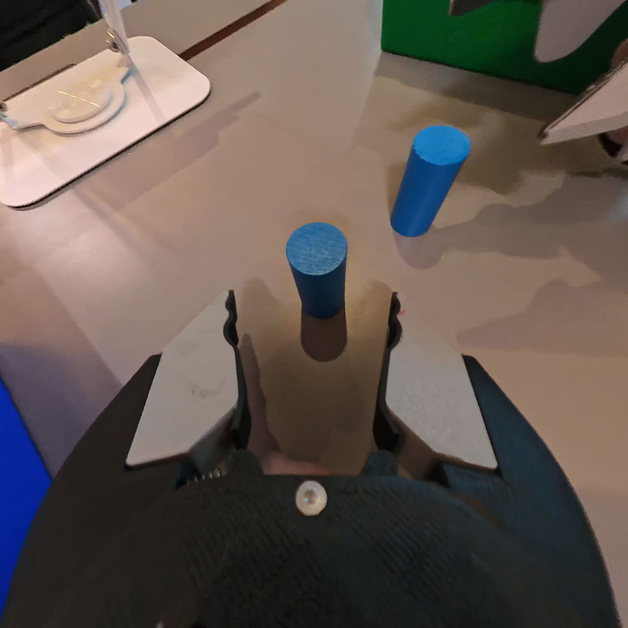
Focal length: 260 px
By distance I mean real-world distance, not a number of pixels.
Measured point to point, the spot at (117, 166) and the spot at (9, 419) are 22 centimeters apart.
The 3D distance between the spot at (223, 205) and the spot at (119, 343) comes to 13 centimeters.
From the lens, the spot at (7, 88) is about 31 centimeters away.
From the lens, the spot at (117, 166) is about 24 centimeters away.
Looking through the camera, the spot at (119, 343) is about 18 centimeters away.
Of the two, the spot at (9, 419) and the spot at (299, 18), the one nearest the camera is the spot at (9, 419).
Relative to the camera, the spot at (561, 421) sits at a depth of 14 centimeters.
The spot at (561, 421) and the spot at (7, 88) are 61 centimeters apart.
